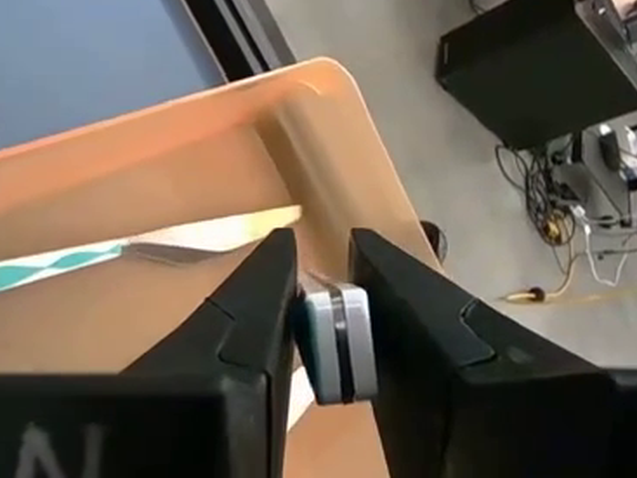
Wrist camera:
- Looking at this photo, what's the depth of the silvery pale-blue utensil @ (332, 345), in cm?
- 7.9 cm or so.
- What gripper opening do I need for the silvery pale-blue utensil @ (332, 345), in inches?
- That'd be about 0.4 in.
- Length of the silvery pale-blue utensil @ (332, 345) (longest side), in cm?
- I'd guess 1.6 cm.
